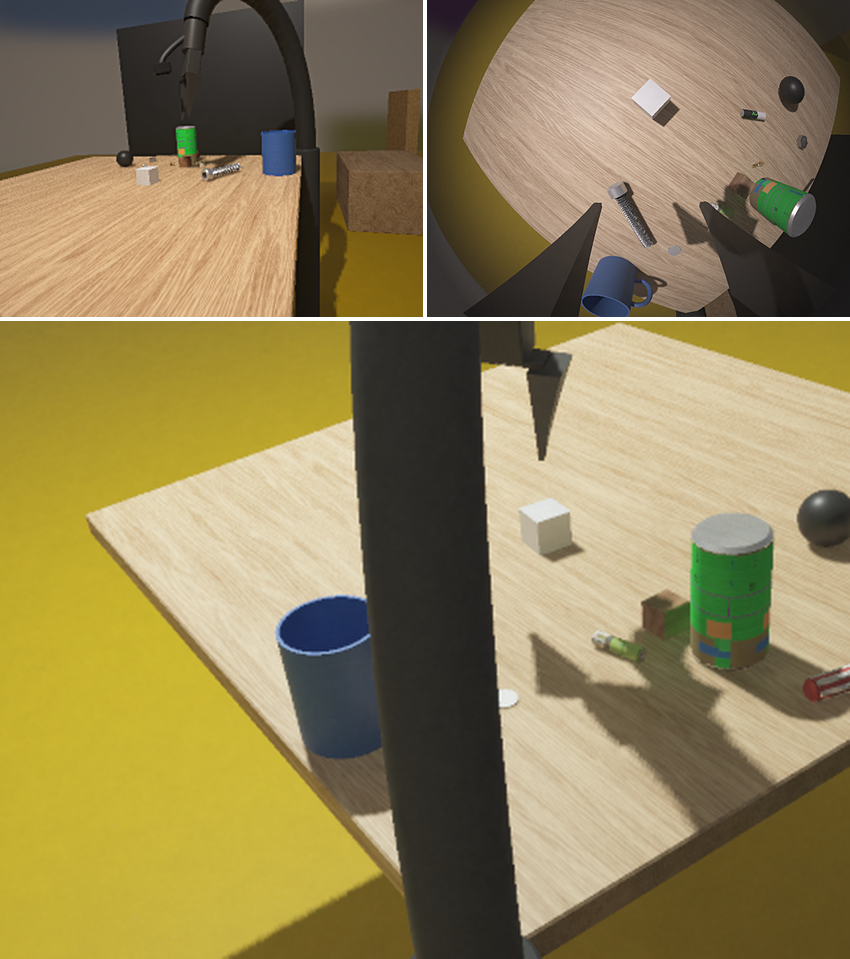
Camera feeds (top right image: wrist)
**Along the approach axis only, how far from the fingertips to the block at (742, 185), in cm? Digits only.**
10.3

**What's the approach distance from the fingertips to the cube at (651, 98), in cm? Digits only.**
13.5

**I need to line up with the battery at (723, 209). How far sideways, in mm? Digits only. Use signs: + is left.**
-138

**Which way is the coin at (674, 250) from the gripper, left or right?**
right

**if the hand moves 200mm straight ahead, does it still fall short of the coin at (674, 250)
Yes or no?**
No

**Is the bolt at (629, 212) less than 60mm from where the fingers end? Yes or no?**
No

